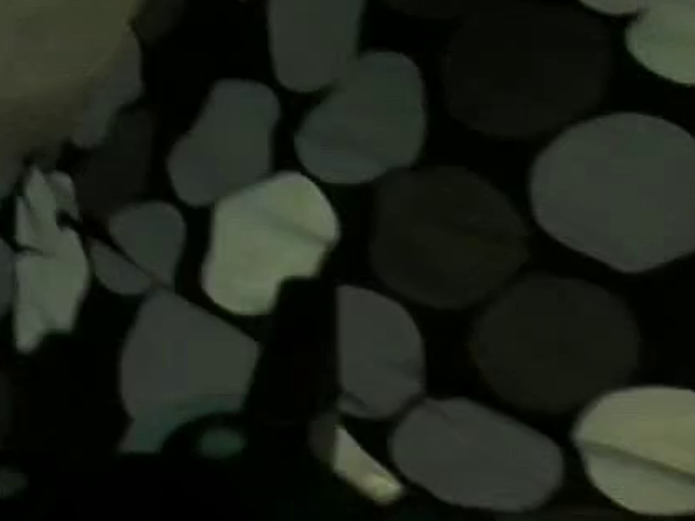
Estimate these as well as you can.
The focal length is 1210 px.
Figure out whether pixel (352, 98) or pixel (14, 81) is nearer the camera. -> Should be pixel (352, 98).
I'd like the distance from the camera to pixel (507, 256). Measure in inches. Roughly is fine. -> 24 inches, roughly.
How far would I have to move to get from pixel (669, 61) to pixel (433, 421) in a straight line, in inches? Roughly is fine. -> Approximately 9 inches.
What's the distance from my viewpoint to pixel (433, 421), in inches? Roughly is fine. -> The camera is 25 inches from pixel (433, 421).
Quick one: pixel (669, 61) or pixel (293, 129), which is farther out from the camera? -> Pixel (293, 129) sits farther back.
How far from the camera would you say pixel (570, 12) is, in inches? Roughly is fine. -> Pixel (570, 12) sits about 23 inches away.
